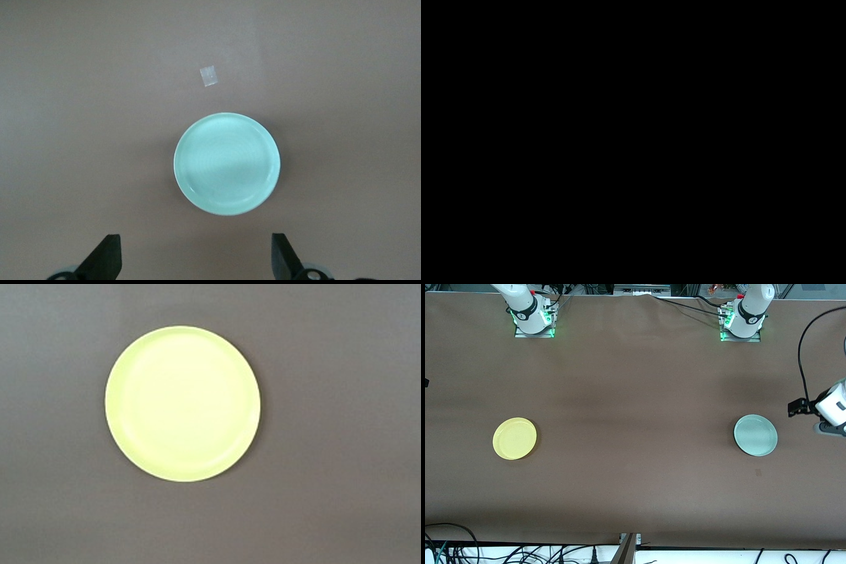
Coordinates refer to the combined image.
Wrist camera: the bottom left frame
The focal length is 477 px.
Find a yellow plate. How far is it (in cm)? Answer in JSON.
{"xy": [183, 405], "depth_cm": 57.9}
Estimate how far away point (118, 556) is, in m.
0.623
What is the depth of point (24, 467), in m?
0.605
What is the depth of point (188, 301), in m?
0.562
